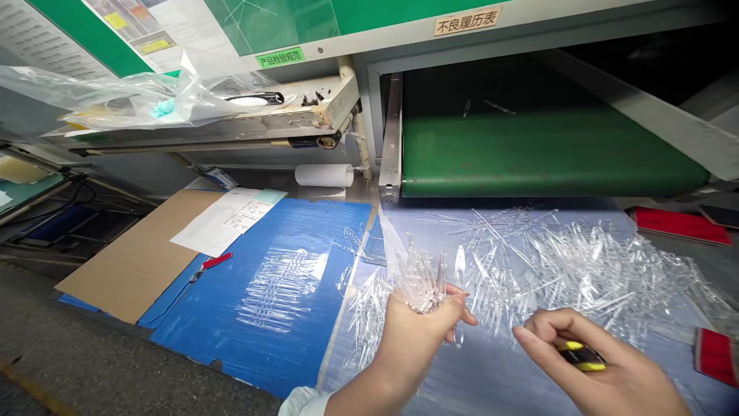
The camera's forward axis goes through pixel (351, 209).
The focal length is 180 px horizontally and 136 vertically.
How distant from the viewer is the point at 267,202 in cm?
59.6

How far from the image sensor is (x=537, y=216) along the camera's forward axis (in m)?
0.398

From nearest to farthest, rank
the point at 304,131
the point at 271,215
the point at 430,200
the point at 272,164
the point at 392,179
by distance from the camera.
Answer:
1. the point at 304,131
2. the point at 392,179
3. the point at 430,200
4. the point at 271,215
5. the point at 272,164

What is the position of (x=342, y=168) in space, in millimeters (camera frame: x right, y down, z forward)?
(-26, -157, 521)

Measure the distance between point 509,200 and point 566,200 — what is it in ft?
0.351

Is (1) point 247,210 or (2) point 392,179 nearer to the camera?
(2) point 392,179

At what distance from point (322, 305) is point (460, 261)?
29.4 centimetres

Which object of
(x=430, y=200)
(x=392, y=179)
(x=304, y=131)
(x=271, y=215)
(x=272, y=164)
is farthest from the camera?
(x=272, y=164)

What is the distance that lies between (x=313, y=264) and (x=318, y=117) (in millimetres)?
377

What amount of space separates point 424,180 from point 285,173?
49.5cm

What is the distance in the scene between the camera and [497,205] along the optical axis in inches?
17.07

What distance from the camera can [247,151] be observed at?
0.672 m

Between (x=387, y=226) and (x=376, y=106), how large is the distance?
1.202ft

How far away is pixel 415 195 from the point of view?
14.64 inches

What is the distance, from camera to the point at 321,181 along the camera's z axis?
1.764ft

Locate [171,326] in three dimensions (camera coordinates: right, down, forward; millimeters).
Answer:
(-382, 329, 386)

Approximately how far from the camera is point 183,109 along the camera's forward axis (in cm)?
24.0

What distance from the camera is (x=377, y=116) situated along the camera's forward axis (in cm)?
42.9

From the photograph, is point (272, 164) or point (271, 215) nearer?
point (271, 215)

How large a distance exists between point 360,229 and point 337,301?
8.01 inches

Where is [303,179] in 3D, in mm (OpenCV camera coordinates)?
(-145, -124, 553)

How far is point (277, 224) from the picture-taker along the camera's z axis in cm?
52.5

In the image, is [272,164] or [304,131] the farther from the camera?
[272,164]
